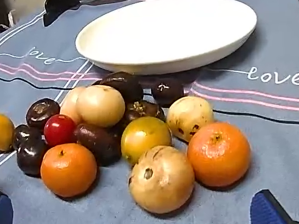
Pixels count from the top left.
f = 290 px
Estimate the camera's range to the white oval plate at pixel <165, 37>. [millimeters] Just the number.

407

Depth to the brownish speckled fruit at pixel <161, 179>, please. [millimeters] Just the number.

175

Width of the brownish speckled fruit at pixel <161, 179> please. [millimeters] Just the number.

44

